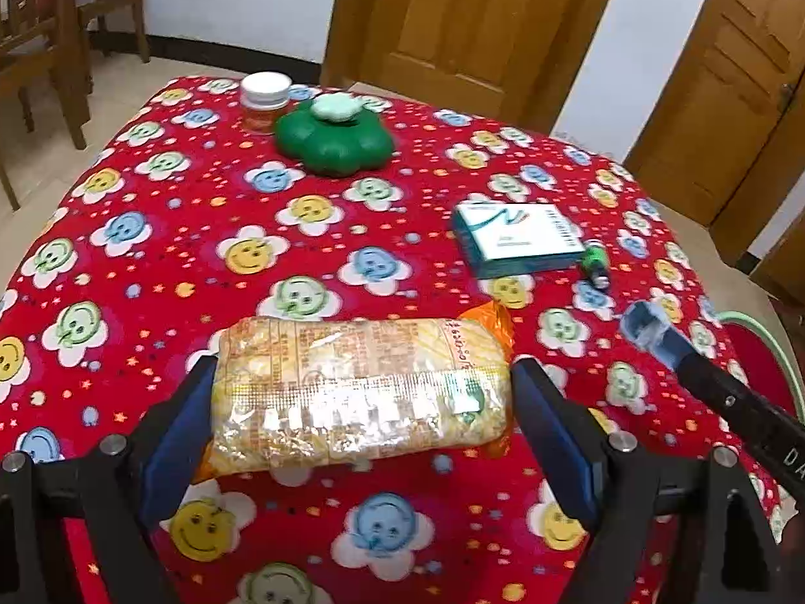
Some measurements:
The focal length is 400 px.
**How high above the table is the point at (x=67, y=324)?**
Its height is 0.0 centimeters.

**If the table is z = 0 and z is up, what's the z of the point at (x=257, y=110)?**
Its height is 2.1 centimeters.

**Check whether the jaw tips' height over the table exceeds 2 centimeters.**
yes

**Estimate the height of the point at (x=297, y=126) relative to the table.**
Its height is 2.1 centimeters.

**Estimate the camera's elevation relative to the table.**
It's 17.1 centimeters up.

